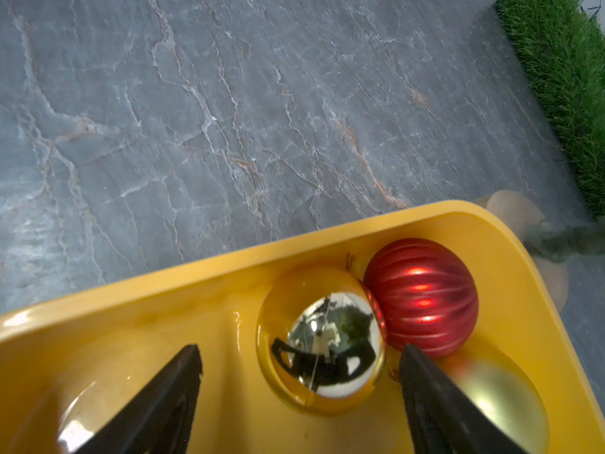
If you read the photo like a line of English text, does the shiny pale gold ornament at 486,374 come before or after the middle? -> after
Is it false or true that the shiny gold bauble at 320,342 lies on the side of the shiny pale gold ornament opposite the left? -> false
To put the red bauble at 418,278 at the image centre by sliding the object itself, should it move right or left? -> left
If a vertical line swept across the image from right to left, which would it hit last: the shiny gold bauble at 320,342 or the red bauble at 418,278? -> the shiny gold bauble
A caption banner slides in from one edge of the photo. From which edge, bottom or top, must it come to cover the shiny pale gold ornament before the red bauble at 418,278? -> bottom
